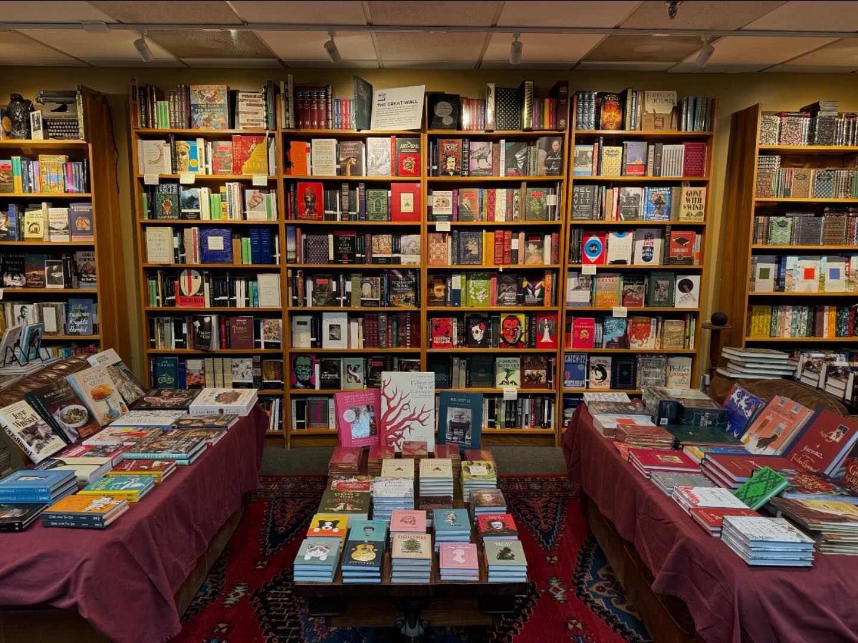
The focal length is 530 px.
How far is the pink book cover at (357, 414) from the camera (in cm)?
287.9
